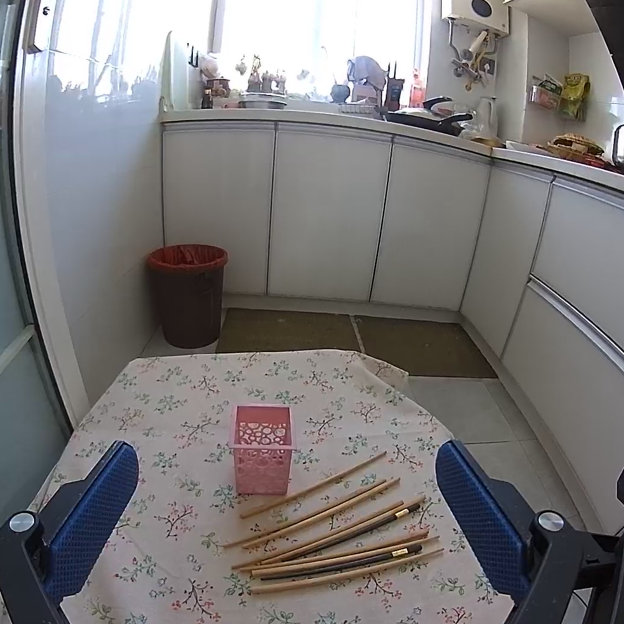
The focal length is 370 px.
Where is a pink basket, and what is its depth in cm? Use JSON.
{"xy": [264, 466], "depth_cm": 42.4}
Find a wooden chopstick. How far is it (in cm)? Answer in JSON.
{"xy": [370, 460], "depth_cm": 51.1}
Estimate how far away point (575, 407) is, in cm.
70.8
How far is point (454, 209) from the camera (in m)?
1.203
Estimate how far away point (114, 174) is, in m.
0.807
